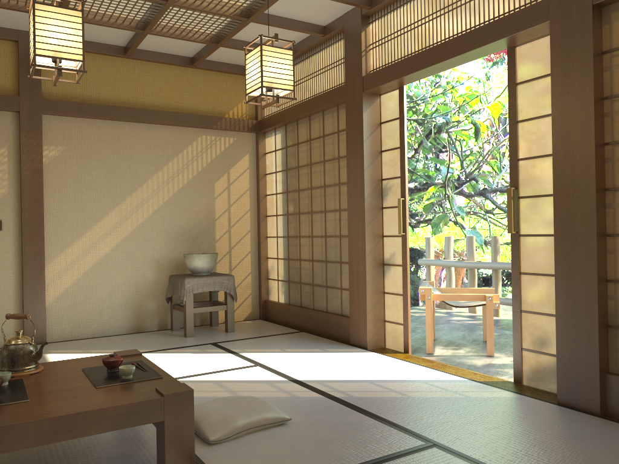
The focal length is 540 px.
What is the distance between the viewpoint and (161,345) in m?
4.93

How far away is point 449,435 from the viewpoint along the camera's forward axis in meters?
2.65

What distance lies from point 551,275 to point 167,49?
4.41 metres

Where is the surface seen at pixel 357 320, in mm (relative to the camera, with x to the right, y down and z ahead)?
(426, 785, 4749)

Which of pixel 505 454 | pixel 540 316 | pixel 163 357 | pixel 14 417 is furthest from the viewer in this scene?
pixel 163 357

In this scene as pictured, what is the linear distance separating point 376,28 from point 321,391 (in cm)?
306

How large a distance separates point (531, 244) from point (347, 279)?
1.93 meters

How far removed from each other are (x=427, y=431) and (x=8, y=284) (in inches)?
166

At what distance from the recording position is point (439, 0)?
398 cm

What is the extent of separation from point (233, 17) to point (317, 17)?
79cm

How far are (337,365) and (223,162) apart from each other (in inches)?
120

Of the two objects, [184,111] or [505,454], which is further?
[184,111]

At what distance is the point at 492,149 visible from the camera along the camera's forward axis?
390 inches

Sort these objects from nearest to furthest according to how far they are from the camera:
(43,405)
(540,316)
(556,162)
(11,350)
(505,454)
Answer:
(43,405) < (505,454) < (11,350) < (556,162) < (540,316)

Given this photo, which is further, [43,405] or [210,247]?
[210,247]

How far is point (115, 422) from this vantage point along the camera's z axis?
214 cm

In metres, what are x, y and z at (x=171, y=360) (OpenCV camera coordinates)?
(-1.11, 1.04, 4.33)

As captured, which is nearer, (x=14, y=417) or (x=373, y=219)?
(x=14, y=417)

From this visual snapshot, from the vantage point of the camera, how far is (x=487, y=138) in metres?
9.97

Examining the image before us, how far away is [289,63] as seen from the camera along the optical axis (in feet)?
10.4

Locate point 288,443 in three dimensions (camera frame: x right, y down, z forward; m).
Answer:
(-0.10, 1.02, 2.59)

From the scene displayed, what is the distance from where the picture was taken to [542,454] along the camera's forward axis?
241 centimetres

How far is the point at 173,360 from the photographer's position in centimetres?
433
